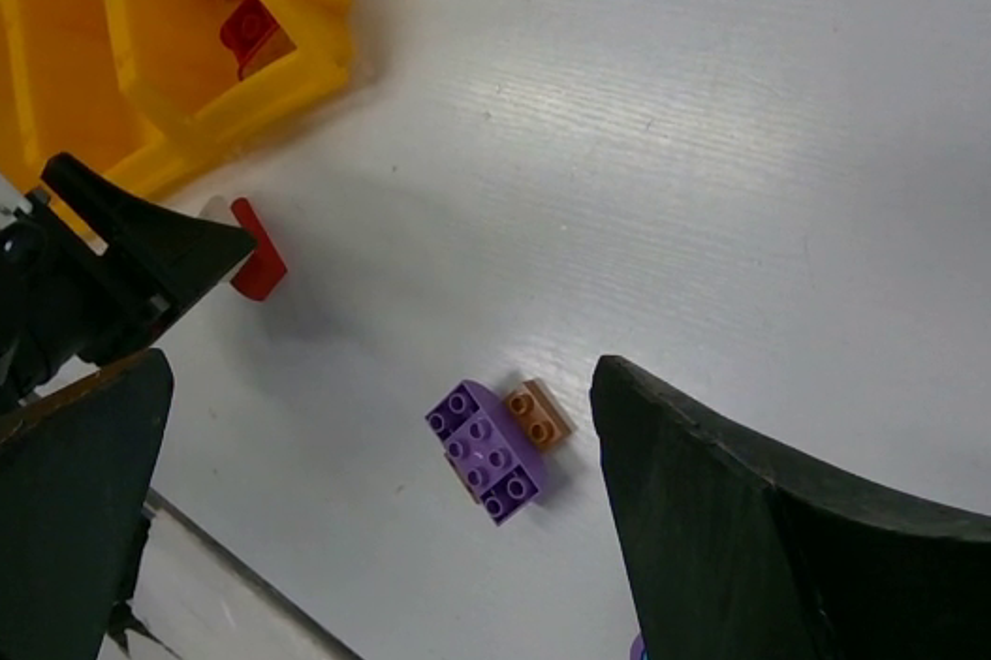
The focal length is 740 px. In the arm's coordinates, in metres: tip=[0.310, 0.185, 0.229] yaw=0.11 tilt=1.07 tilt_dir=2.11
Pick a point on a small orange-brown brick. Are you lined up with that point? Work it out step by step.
Small orange-brown brick: pixel (529, 403)
Going straight down, the gripper lands at: (698, 334)
Error right in the image ~ -0.076 m
Error up in the image ~ -0.034 m
Image right, in the arm's axes = (cos(yaw), sin(yaw)) = (cos(0.11), sin(0.11)) = (0.994, 0.110)
Image up, in the arm's axes = (-sin(yaw), cos(yaw)) = (-0.110, 0.994)
Move = error right * image right + error up * image up = -0.076 * (0.994, 0.110) + (-0.034) * (-0.110, 0.994) = (-0.072, -0.042) m
Target = tip + move = (0.310, 0.185) + (-0.072, -0.042) = (0.238, 0.143) m
Distance to move = sqrt((-0.072)**2 + (-0.042)**2) = 0.083 m
Lined up (within 0.02 m)? 0.083 >= 0.02, so no
